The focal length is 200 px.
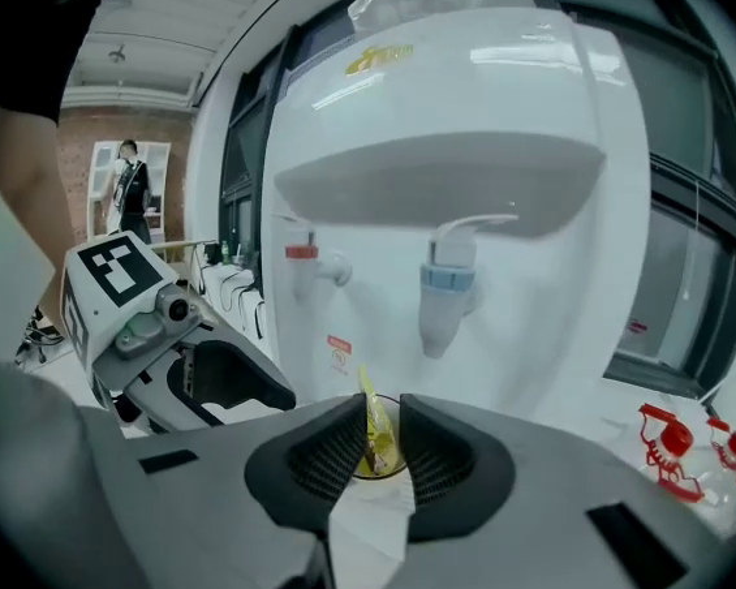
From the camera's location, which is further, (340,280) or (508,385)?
(340,280)

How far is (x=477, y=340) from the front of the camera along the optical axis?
0.126 metres

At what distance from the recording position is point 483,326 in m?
0.122

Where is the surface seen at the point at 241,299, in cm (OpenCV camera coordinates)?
(-72.7, 2.5, 102.9)

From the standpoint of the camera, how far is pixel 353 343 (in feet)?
0.655

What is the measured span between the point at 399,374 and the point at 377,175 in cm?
16.9

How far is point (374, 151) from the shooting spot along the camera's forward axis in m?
0.117

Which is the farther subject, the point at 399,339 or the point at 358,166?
the point at 399,339

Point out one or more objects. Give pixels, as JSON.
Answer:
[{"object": "cup", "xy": [381, 471]}, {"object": "packet", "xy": [371, 417]}]

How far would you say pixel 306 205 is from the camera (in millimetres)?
180

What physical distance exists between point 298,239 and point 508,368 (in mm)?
180

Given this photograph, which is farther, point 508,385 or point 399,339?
point 399,339

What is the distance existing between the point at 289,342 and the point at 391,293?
0.474 feet

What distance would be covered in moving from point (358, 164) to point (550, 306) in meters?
0.162

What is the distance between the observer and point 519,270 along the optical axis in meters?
0.102

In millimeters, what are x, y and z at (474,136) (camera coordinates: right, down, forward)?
(55, -83, 78)

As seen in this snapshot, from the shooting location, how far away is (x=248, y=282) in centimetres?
123.7

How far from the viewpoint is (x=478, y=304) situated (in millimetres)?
121
